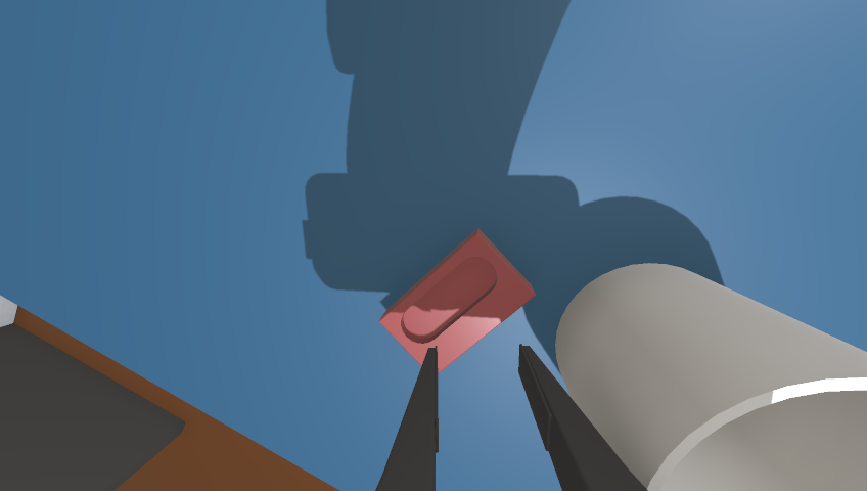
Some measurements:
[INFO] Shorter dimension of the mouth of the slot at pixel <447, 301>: 20 millimeters
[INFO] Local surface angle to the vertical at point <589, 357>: 0°
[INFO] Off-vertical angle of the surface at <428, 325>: 90°
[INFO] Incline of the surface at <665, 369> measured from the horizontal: 90°
